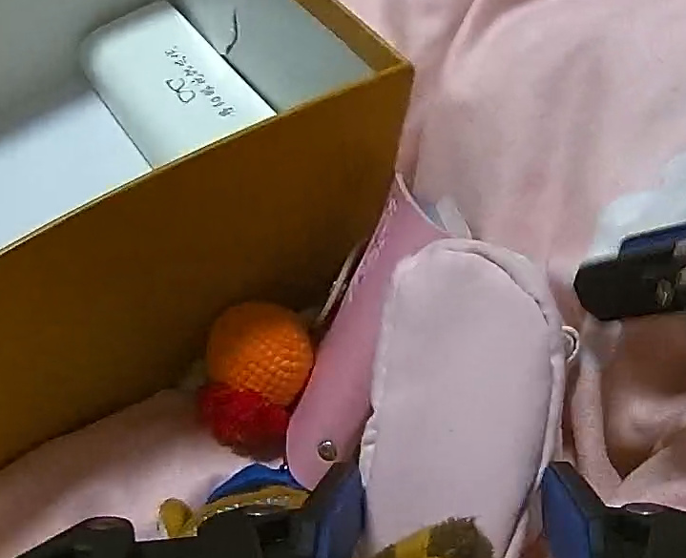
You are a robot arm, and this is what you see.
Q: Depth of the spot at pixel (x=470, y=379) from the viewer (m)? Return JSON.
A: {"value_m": 0.149}
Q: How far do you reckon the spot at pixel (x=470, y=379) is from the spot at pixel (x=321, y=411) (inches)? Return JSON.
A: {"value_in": 4.1}
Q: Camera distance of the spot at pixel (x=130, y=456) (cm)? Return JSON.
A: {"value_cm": 25.4}
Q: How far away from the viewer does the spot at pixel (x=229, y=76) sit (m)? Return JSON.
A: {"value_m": 0.355}
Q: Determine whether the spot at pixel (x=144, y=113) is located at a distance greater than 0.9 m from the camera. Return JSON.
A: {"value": false}
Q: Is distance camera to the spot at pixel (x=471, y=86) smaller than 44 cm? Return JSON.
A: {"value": true}
